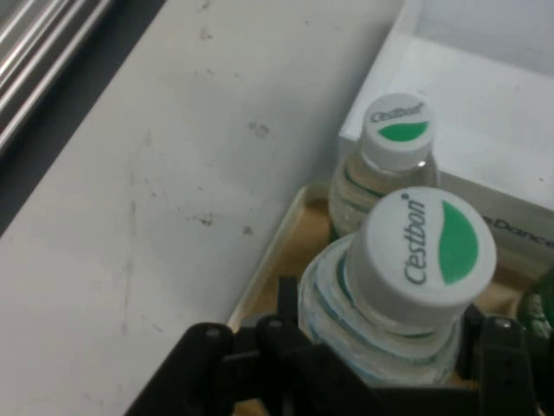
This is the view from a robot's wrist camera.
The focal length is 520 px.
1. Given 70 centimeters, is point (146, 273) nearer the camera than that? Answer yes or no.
Yes
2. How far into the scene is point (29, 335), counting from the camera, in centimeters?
~40.2 centimeters
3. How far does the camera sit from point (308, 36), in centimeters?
~50.0 centimeters
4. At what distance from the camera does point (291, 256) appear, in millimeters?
~407 millimeters
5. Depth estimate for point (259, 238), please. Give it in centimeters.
~41.8 centimeters
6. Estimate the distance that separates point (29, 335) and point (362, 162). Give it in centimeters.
~29.7 centimeters
